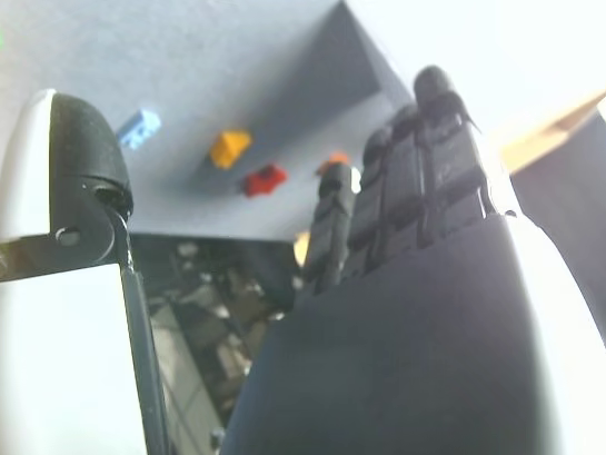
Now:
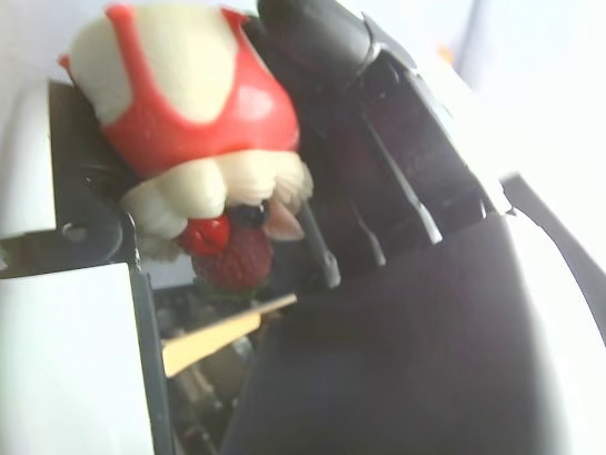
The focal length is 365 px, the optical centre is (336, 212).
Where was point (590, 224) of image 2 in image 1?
out of view
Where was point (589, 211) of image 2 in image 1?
out of view
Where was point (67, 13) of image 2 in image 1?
out of view
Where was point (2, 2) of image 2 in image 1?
out of view
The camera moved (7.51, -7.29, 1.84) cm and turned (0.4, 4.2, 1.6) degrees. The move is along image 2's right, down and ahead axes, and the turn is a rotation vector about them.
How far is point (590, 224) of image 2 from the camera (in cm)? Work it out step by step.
Match in image 1: out of view, so can't triangulate
Depth ≈ 48.3 cm
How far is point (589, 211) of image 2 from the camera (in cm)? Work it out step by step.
Match in image 1: out of view, so can't triangulate
Depth ≈ 48.0 cm
